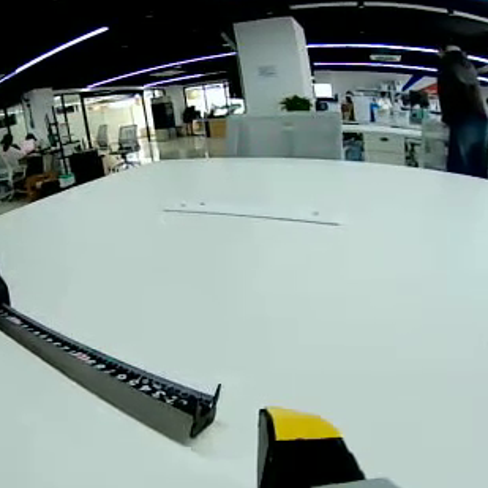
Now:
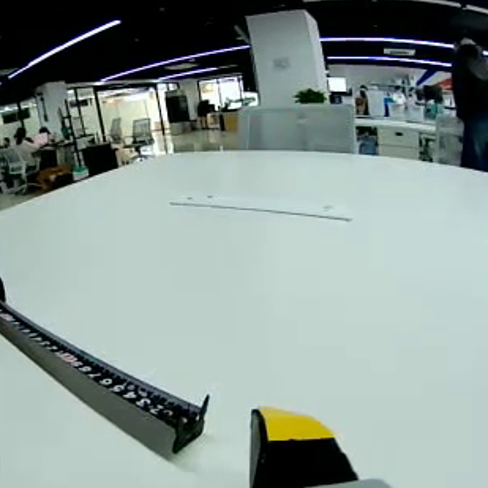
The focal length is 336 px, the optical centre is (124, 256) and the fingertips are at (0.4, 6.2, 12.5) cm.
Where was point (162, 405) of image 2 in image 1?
[176, 396]
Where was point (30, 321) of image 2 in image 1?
[39, 323]
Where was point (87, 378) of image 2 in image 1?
[102, 374]
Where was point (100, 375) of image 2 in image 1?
[114, 371]
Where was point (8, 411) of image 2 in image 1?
[13, 409]
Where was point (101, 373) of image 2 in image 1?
[116, 369]
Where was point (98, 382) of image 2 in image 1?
[114, 378]
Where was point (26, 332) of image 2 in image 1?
[35, 334]
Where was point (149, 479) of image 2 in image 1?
[159, 471]
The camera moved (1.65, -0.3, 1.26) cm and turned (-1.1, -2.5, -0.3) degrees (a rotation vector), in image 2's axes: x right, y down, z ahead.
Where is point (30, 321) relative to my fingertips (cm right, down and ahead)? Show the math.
Match in image 1: (39, 323)
Lens distortion: small
With the camera's turn undone = (39, 323) rotated by (1.1, 2.5, 0.3) degrees = (54, 315)
Parallax in x = 54 - 30 = 24 px
Pixels from centre = 54 - 124 = -70 px
Depth = (focal length * move right - pixels from centre * move ahead) / parallax = (336 * 1.65 - (-70) * 1.26) / 24 = (554.4 - (-88.2)) / 24 = 642.6 / 24 = 26.8 cm
Right of the camera: about -7.8 cm
Down from the camera: about 5.4 cm
Offset = (right, down, depth) - fingertips = (-7.8, 5.4, 26.8) - (0.4, 6.2, 12.5) = (-8.2, -0.8, 14.3) cm
Would closing now pinch that exact spot? no
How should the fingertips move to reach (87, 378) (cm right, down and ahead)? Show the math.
Match in image 1: (102, 374)
Lens distortion: small
With the camera's turn undone = (102, 374) rotated by (1.1, 2.5, 0.3) degrees = (116, 367)
Parallax in x = 116 - 87 = 29 px
Pixels from centre = 116 - 124 = -8 px
Depth = (focal length * move right - pixels from centre * move ahead) / parallax = (336 * 1.65 - (-8) * 1.26) / 29 = (554.4 - (-10.08)) / 29 = 564.48 / 29 = 19.5 cm
Right of the camera: about -2.3 cm
Down from the camera: about 7.4 cm
Offset = (right, down, depth) - fingertips = (-2.3, 7.4, 19.5) - (0.4, 6.2, 12.5) = (-2.7, 1.2, 7.0) cm
Would closing now pinch that exact spot? no
